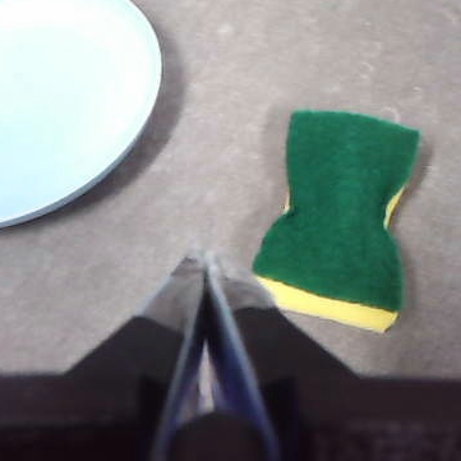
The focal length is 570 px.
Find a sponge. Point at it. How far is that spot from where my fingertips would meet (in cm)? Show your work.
Where the fingertips would meet: pixel (206, 263), depth ~ 13.4 cm
Sponge: pixel (326, 262), depth ~ 26.0 cm
Ahead = object depth - fingertip depth = 26.0 - 13.4 = 12.6 cm
Right of the fingertips ~ 5.4 cm
Down from the fingertips ~ 2.4 cm
Total distance = sqrt(ahead**2 + right**2 + down**2) = sqrt(12.6**2 + 5.4**2 + 2.4**2) = 13.9 cm
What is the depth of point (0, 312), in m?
0.299
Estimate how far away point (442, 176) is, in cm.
31.4
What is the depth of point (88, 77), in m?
0.375
